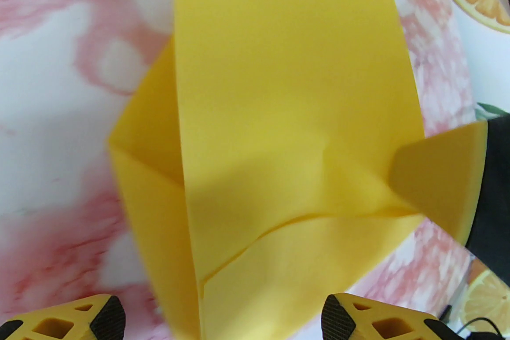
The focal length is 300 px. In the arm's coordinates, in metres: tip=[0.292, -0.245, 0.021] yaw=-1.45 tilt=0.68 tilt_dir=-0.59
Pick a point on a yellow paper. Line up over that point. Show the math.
Yellow paper: pixel (282, 183)
Where the gripper would land: (183, 286)
Gap right in the picture ≈ 0.027 m
Gap up in the picture ≈ 0.040 m
Picture right, in the arm's axes = (cos(yaw), sin(yaw)) = (cos(-1.45), sin(-1.45)) = (0.121, -0.993)
Picture up, in the arm's axes = (-sin(yaw), cos(yaw)) = (0.993, 0.121)
Move = gap right × picture right + gap up × picture up = 0.027 × (0.121, -0.993) + 0.040 × (0.993, 0.121) = (0.043, -0.022) m
Target = tip + move = (0.292, -0.245) + (0.043, -0.022) = (0.335, -0.267) m
Distance to move = √(0.043² + (-0.022)²) = 0.048 m
Lined up before moving (within 0.02 m)? 0.048 ≥ 0.02, so no
